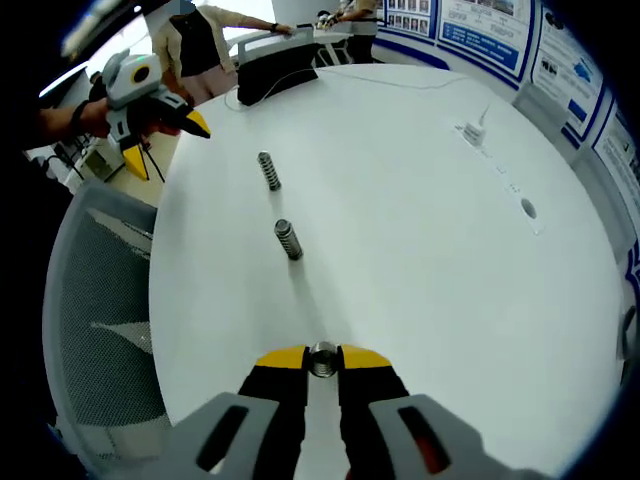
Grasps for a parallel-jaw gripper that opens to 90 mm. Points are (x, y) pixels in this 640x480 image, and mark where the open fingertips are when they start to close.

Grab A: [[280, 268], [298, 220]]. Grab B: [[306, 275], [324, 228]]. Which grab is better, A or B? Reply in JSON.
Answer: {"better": "A", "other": "misses"}

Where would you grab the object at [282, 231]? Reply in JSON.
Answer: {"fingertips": [[271, 252], [308, 235]]}

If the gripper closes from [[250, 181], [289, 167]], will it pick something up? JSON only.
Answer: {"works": true}

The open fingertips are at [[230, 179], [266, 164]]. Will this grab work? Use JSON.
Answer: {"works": false, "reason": "slips"}

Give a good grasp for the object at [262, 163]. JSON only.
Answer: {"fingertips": [[254, 173], [285, 173]]}

